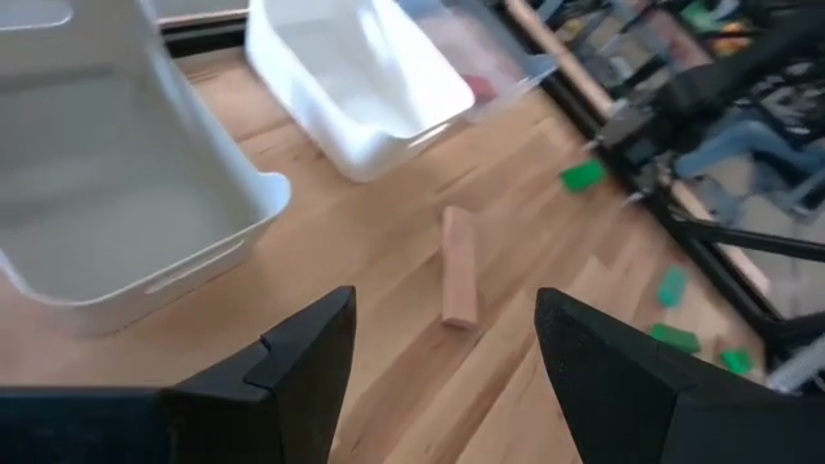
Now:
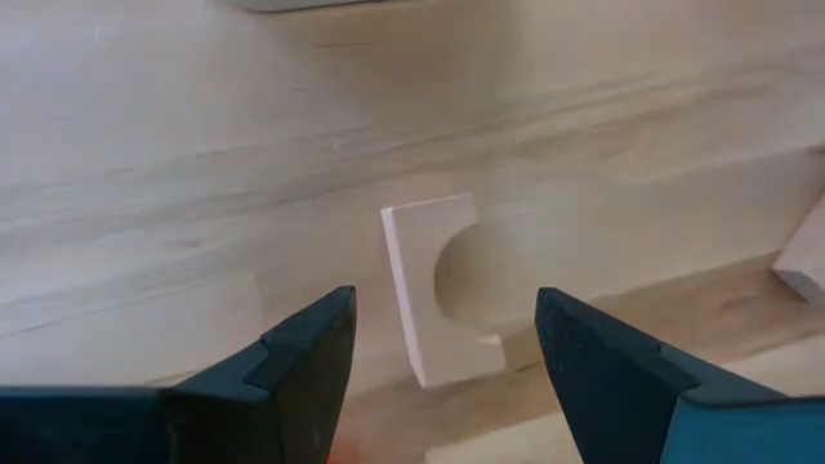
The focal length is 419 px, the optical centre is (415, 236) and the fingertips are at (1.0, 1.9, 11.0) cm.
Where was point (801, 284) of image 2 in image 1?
[458, 322]
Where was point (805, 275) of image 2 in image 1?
[455, 317]
